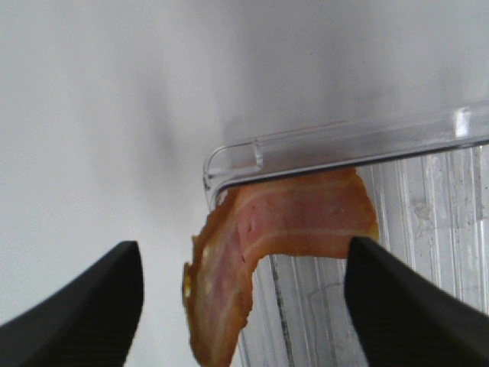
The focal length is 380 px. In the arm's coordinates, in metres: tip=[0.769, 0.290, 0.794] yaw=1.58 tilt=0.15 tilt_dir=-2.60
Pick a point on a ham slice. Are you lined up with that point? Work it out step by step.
Ham slice: pixel (308, 214)
Where the gripper would land: (248, 216)
Error right in the image ≈ 0.028 m
Error up in the image ≈ -0.004 m
Image right, in the arm's axes = (cos(yaw), sin(yaw)) = (cos(1.58), sin(1.58)) = (-0.009, 1.000)
Image up, in the arm's axes = (-sin(yaw), cos(yaw)) = (-1.000, -0.009)
Move = error right × image right + error up × image up = 0.028 × (-0.009, 1.000) + (-0.004) × (-1.000, -0.009) = (0.004, 0.028) m
New position = tip + move = (0.769, 0.290) + (0.004, 0.028) = (0.773, 0.318) m
Length of the move = √(0.004² + 0.028²) = 0.028 m
Lined up (within 0.02 m)? 0.028 ≥ 0.02, so no
